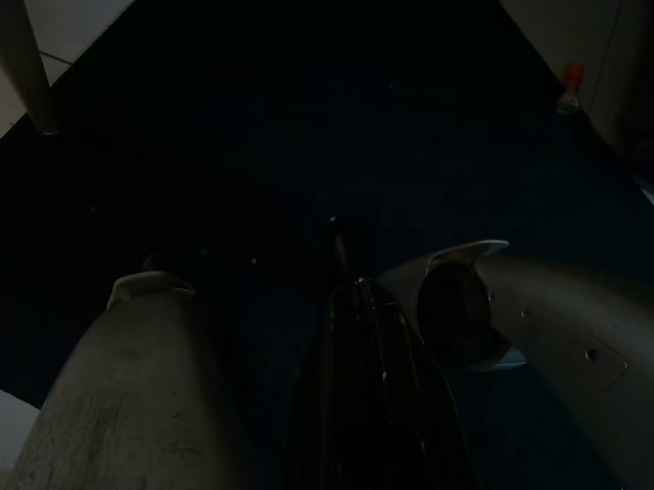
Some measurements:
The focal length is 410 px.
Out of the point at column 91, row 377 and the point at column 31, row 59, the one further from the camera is the point at column 31, row 59.
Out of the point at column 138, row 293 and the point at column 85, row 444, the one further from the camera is the point at column 138, row 293.
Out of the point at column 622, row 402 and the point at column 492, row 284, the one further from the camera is the point at column 492, row 284.
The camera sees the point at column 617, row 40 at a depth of seventy-nine centimetres.
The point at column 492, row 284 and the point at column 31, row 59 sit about forty-six centimetres from each other.
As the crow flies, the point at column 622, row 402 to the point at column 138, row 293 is twenty-seven centimetres.
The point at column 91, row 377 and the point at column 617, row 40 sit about one hundred four centimetres from each other.
